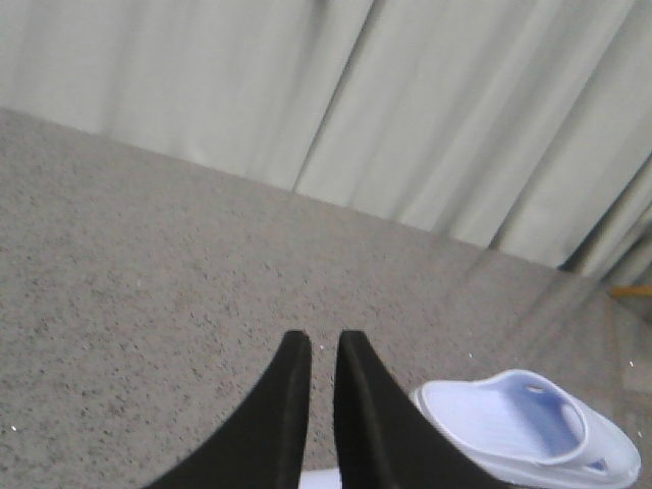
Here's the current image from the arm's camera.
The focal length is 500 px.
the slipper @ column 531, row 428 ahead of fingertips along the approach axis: 26.5 cm
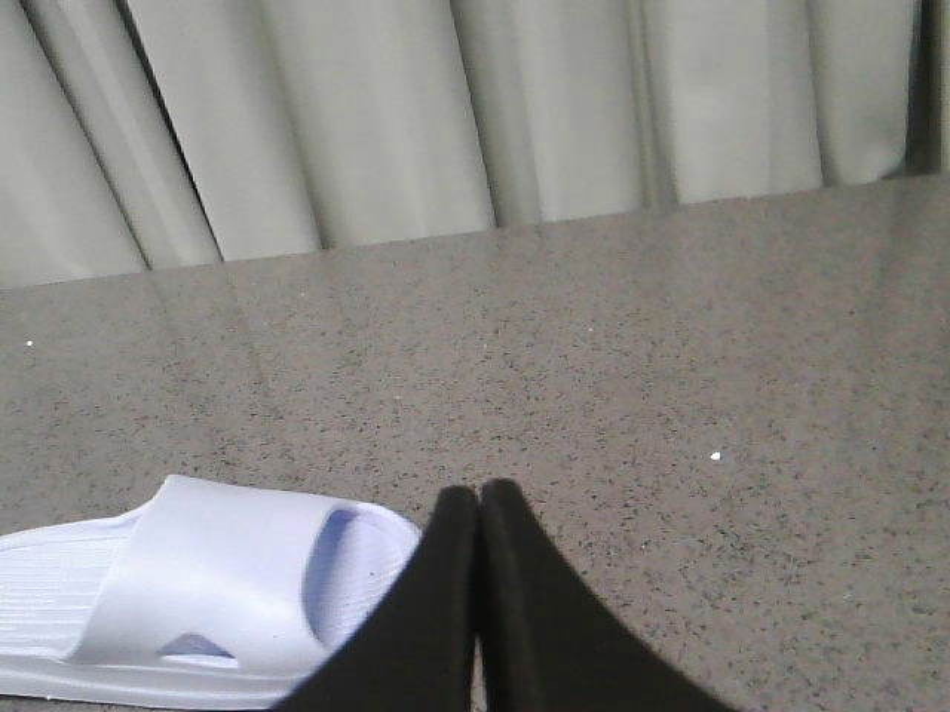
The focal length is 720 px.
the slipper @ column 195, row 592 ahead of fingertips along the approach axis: 13.4 cm
